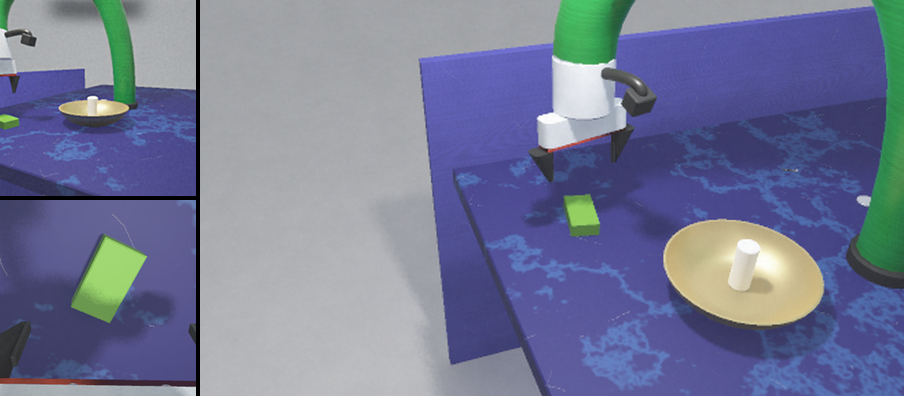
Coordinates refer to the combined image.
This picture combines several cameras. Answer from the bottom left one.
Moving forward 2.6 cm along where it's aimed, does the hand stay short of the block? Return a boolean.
True
